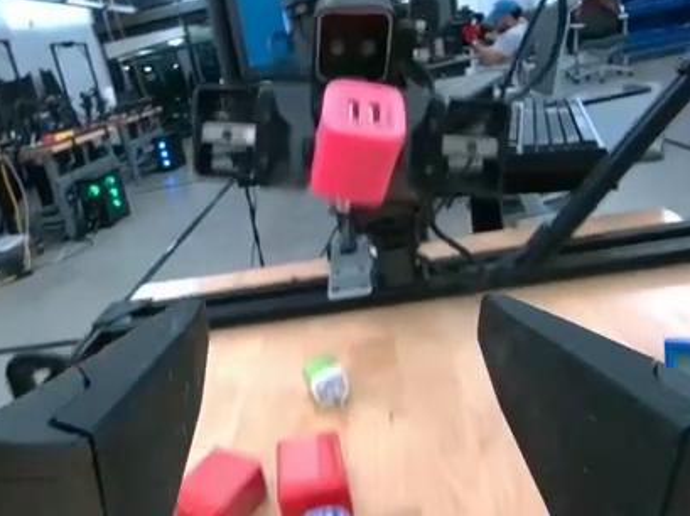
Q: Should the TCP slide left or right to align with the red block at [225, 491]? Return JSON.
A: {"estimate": "left"}
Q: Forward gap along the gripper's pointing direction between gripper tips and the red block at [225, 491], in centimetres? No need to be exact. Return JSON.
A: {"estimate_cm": 17}
